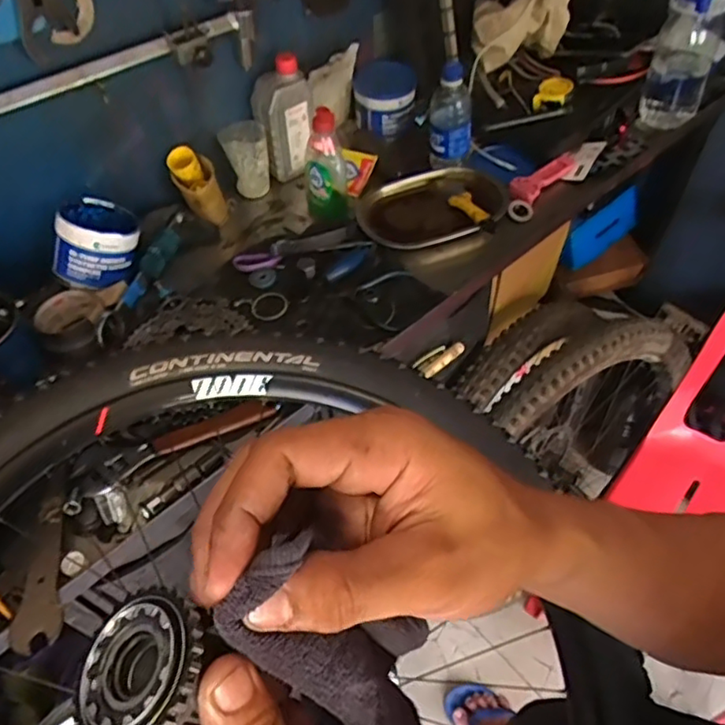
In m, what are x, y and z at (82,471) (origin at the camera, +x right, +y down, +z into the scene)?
(-0.319, 0.124, 0.695)

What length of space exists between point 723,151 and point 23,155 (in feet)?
3.724

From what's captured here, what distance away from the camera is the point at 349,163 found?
1.002 m

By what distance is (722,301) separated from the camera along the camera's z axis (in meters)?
1.377

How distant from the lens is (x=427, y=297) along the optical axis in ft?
2.668

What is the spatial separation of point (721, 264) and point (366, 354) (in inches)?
39.01

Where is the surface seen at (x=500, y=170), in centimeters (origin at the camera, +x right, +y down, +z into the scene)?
(22.3, -31.0, 98.5)

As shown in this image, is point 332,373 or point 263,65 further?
point 263,65

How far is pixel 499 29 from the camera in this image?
102.2cm

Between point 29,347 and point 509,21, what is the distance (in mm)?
893

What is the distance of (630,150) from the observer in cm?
100.3

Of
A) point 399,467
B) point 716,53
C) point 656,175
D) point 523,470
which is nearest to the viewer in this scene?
point 399,467

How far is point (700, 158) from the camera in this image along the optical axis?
1138 mm

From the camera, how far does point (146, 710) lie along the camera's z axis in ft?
0.607

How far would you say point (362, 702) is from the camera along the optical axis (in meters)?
0.220

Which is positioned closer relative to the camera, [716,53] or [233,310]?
[233,310]

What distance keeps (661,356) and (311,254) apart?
659mm

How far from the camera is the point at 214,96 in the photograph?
0.885 m

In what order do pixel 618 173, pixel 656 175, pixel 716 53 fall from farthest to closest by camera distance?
pixel 656 175 > pixel 716 53 > pixel 618 173

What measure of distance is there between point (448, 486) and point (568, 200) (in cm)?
85.7

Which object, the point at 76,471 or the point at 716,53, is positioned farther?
the point at 716,53

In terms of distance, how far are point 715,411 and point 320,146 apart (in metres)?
1.138

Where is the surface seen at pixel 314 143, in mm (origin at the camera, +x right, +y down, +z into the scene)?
(-67, -306, 853)
